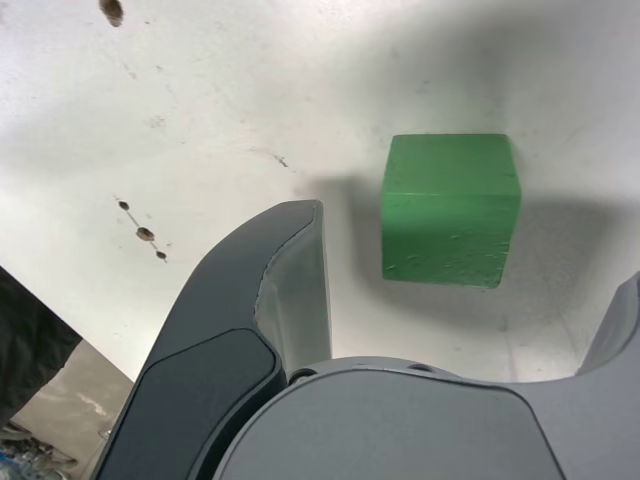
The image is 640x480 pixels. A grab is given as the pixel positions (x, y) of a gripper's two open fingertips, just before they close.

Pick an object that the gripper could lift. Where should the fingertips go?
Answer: [[361, 189], [536, 195]]

